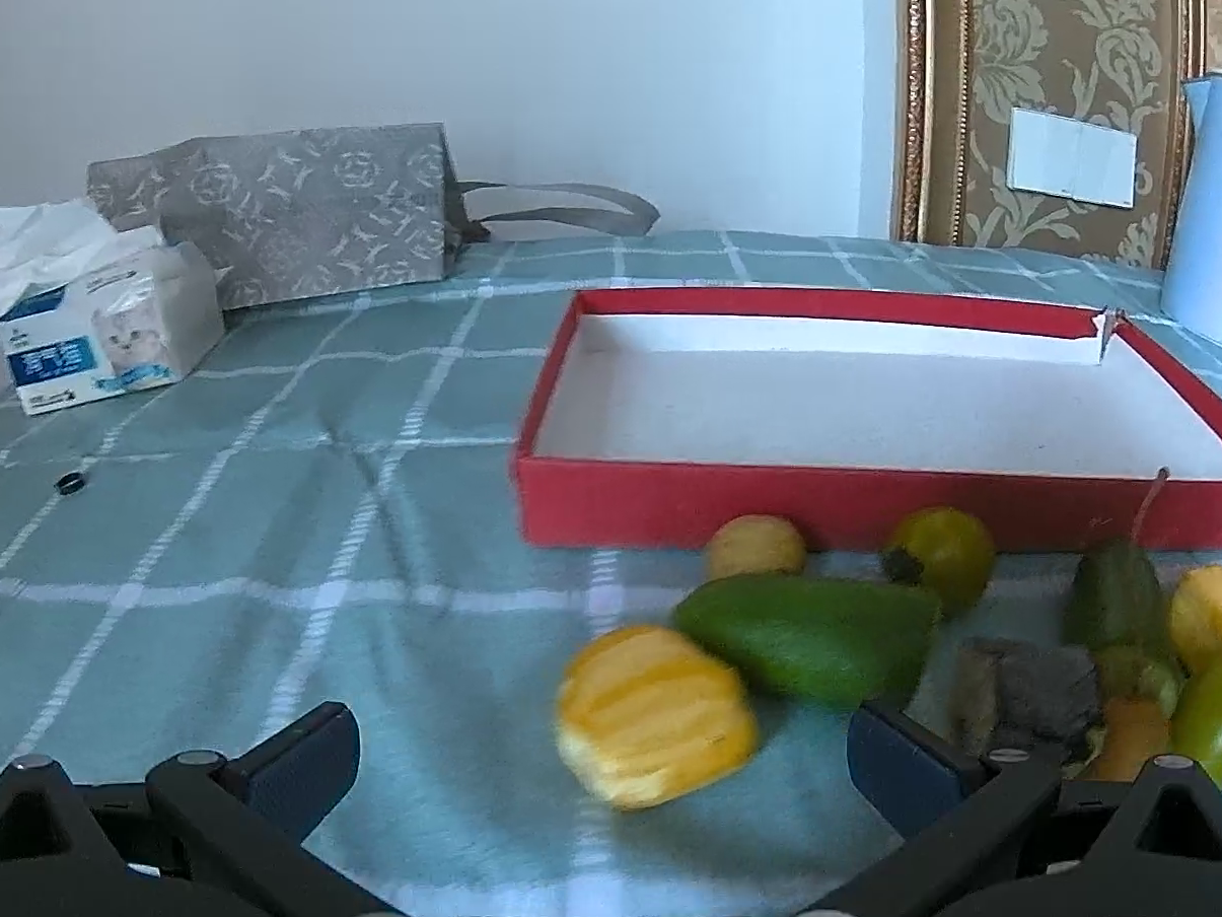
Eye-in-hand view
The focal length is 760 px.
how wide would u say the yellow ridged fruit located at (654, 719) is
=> 4.5 cm
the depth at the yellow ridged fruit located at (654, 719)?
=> 16.6 cm
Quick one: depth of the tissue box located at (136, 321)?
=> 37.5 cm
